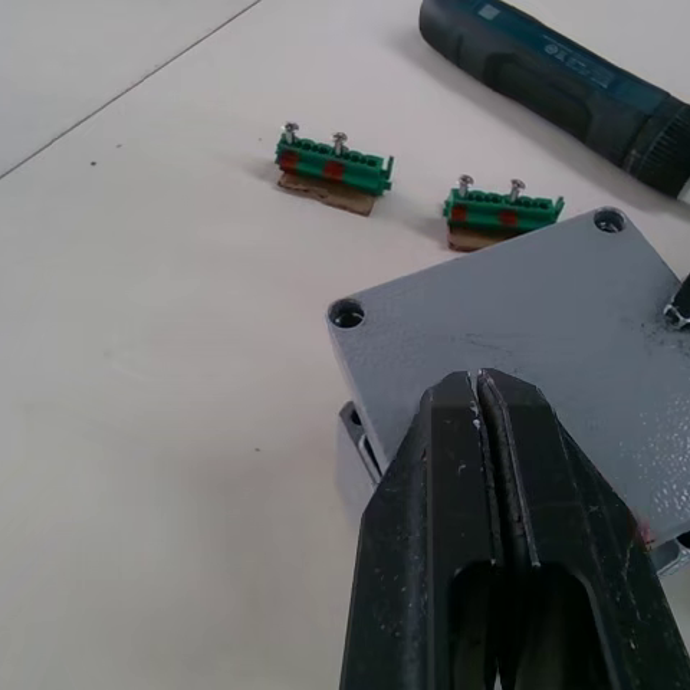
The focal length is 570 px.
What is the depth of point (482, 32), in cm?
28.0
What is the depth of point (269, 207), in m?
0.229
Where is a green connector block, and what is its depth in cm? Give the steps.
Pixel: (360, 171)
Edges: (276, 153), (390, 178)
Span in the image = √((390 − 276)² + (178 − 153)²) = 117 px
Actual span ≈ 4.7 cm
Distance = focal length × actual span / span in the image = 570 × 4.7 / 117 = 22.9 cm
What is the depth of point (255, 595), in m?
0.149
